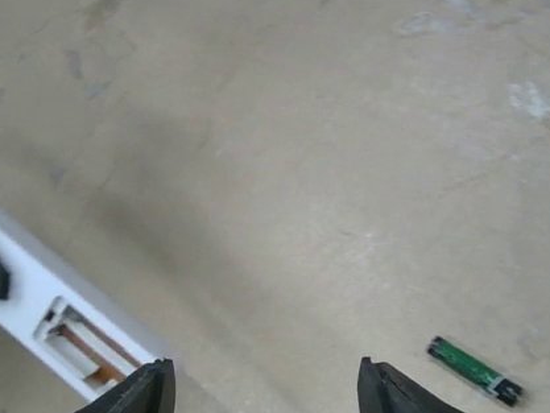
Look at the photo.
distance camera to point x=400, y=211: 29.1 centimetres
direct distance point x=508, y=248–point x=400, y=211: 5.6 centimetres
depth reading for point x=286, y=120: 34.2 centimetres
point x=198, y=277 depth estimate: 34.1 centimetres
